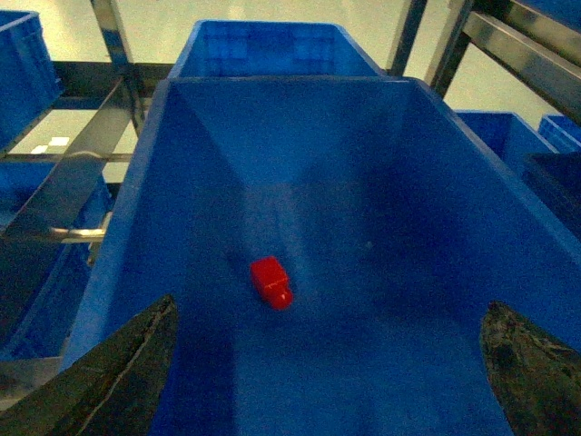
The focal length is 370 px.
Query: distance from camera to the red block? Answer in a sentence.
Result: I'd say 40.2 centimeters.
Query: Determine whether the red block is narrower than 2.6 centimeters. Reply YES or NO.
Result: NO
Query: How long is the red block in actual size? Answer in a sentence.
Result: I'd guess 6.3 centimeters.
